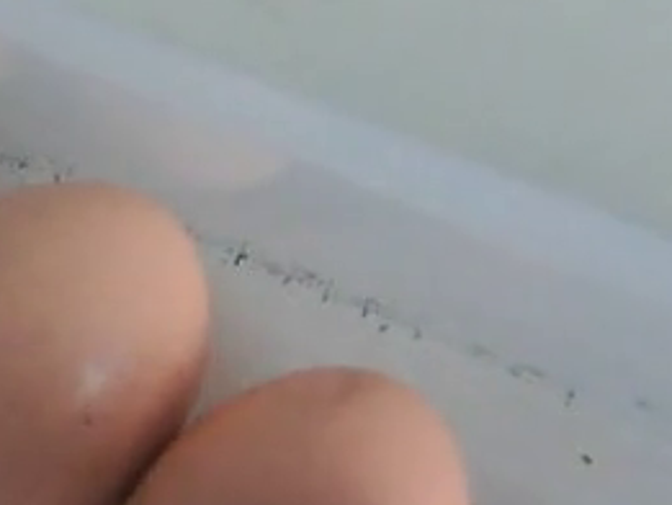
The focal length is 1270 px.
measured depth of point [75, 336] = 0.15 meters
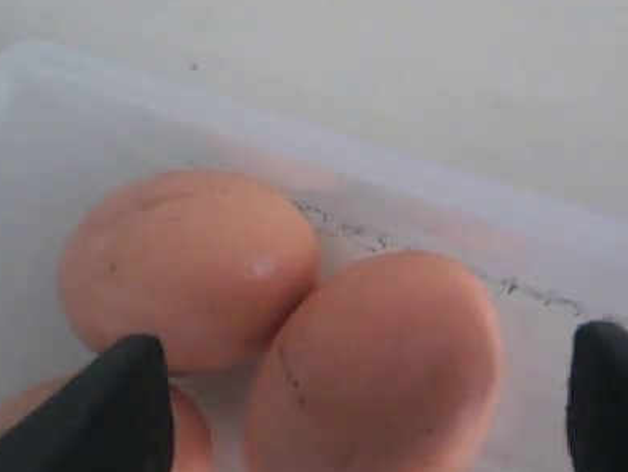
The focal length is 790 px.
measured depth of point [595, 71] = 0.18 meters
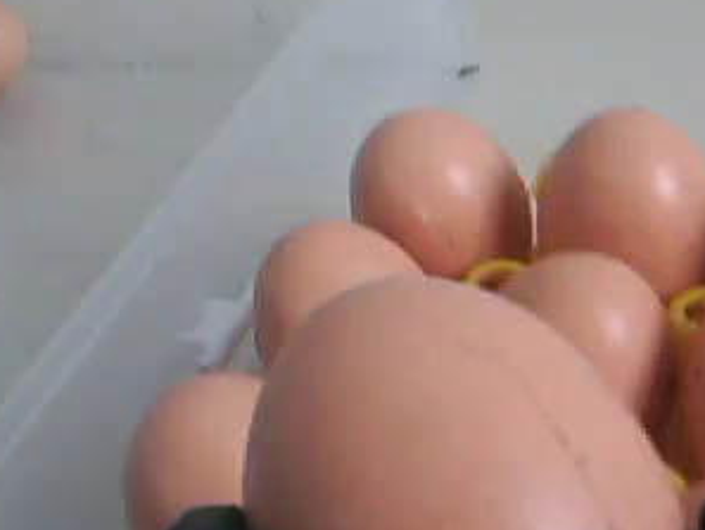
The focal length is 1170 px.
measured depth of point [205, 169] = 0.29 meters
